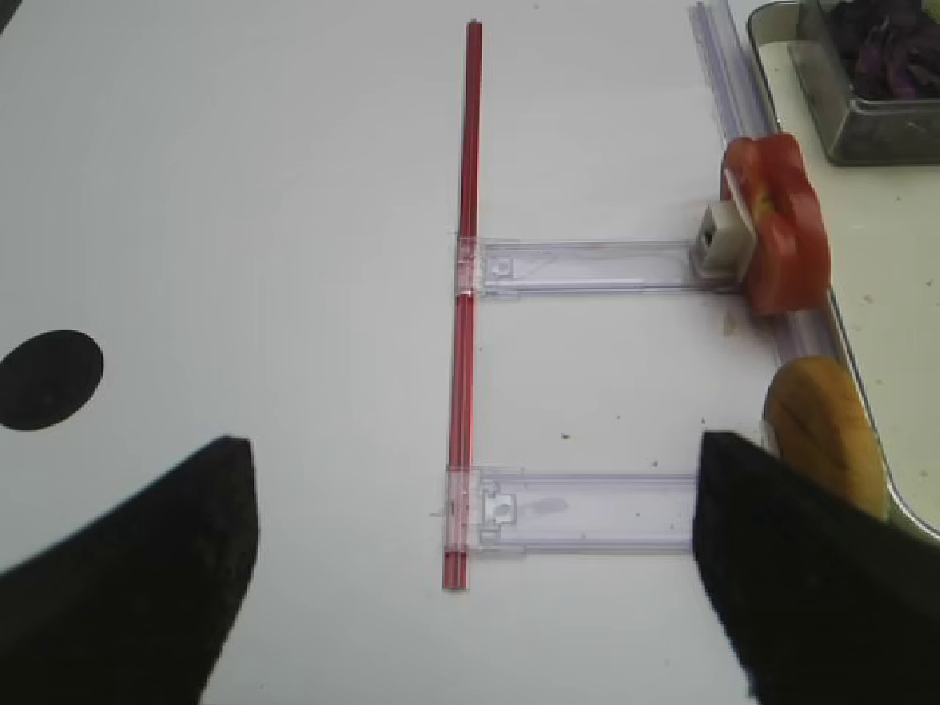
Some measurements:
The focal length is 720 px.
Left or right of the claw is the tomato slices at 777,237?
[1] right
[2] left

[1]

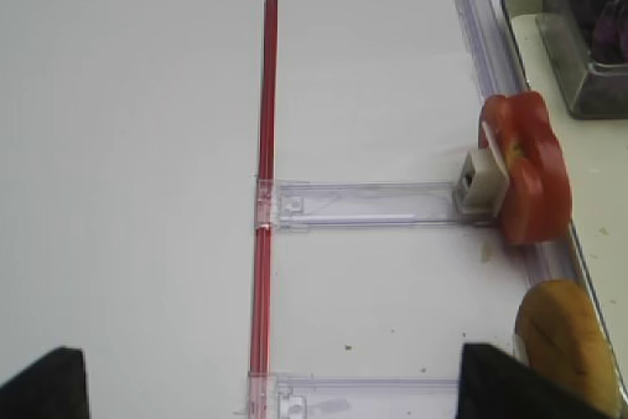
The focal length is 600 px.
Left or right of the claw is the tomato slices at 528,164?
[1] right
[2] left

[1]

